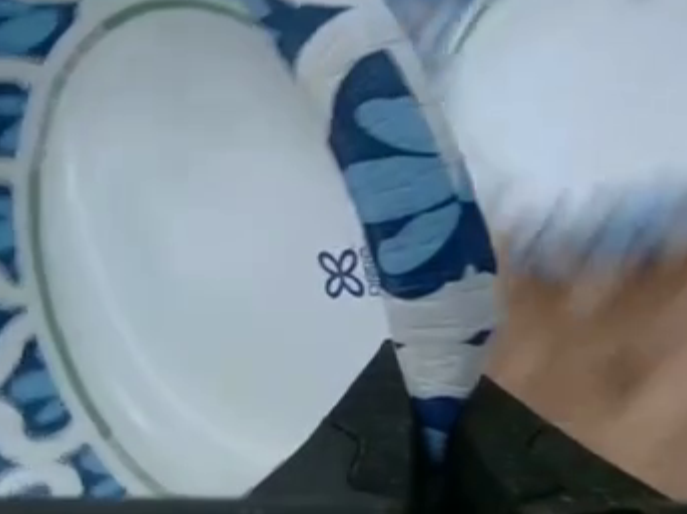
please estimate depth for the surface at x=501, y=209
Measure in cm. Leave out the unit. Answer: 24.6
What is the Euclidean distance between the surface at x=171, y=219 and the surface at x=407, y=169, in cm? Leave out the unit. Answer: 10.6
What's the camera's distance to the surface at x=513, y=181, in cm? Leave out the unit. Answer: 24.4
